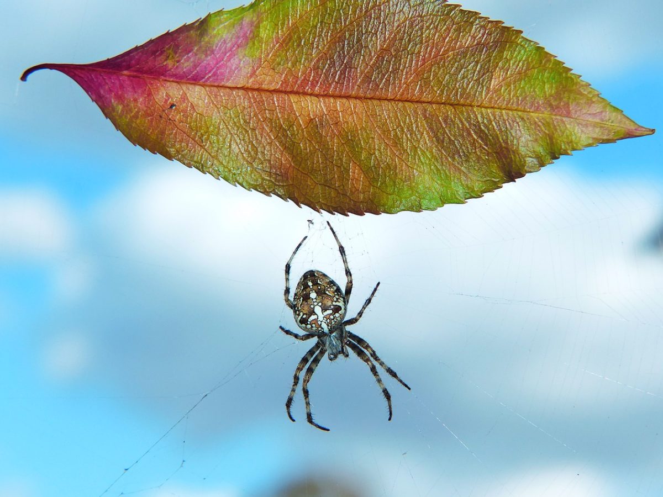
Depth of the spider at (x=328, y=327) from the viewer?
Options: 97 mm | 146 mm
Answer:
146 mm
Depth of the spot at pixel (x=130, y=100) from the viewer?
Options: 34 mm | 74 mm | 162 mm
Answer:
74 mm
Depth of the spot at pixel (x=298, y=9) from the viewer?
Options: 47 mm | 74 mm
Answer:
74 mm
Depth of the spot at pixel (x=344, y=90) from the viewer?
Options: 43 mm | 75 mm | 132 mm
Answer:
75 mm
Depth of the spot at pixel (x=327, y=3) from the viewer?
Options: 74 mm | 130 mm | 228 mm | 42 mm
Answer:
74 mm
